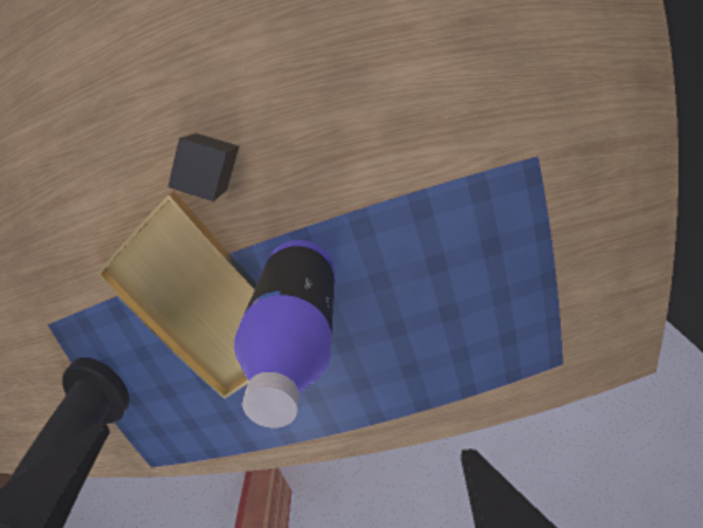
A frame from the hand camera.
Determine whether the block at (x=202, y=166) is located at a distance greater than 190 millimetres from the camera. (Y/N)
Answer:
Y
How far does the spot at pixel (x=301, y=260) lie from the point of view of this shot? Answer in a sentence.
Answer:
The picture puts the spot at pixel (x=301, y=260) at a depth of 324 millimetres.
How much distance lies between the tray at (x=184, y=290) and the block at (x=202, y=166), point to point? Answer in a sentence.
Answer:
A straight line from the tray at (x=184, y=290) to the block at (x=202, y=166) would be 136 millimetres long.
